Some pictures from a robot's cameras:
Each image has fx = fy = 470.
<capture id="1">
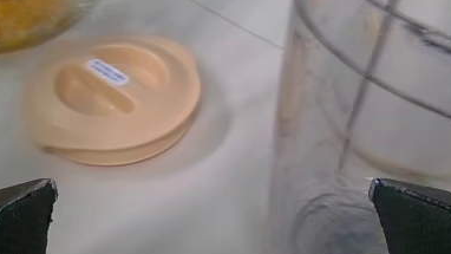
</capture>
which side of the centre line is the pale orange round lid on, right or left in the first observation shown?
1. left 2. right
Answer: 1
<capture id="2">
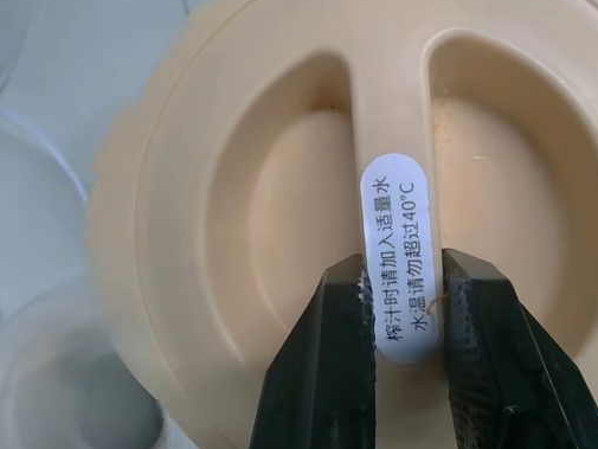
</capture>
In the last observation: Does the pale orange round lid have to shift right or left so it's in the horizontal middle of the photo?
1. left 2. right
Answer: 1
